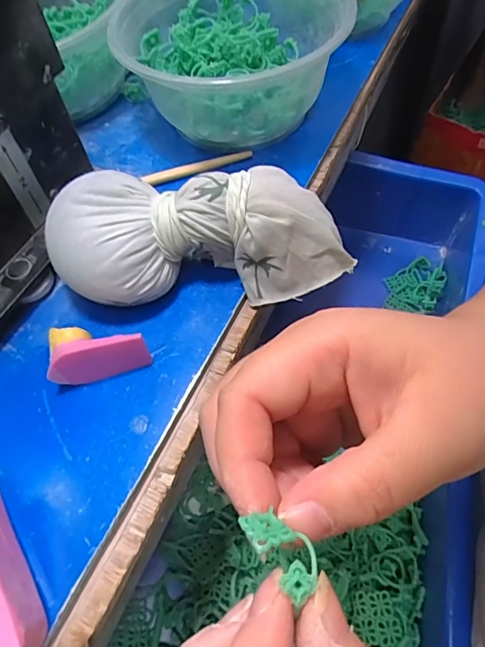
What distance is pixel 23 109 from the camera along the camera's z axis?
0.203 m

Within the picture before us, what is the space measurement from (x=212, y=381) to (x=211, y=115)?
147 millimetres

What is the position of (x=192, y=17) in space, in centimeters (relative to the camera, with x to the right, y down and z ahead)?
(-3.1, -19.4, 28.3)

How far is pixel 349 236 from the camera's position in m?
0.409

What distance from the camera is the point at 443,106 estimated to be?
67.3 cm

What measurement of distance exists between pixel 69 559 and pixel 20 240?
0.150 meters

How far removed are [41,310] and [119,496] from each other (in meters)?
0.105

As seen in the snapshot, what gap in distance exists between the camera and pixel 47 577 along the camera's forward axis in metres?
0.169

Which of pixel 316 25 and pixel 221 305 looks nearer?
pixel 221 305

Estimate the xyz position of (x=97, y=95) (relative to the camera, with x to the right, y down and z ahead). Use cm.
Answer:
(-9.6, -15.1, 29.9)

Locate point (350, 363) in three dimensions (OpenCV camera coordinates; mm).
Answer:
(33, 12, 139)

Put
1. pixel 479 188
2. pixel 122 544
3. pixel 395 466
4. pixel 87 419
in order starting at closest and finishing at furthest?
pixel 395 466 < pixel 122 544 < pixel 87 419 < pixel 479 188

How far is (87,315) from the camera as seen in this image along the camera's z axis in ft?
0.744

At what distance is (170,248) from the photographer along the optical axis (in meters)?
0.210

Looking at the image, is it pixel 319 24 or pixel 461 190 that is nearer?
pixel 319 24

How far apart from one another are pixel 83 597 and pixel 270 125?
0.795ft

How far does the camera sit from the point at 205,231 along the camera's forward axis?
205mm

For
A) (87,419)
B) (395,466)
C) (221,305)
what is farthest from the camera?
(221,305)

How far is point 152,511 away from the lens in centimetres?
18.4

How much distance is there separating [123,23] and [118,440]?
23.0 centimetres

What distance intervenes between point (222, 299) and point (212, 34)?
0.506 ft

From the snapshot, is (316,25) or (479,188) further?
(479,188)

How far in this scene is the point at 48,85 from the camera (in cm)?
21.0
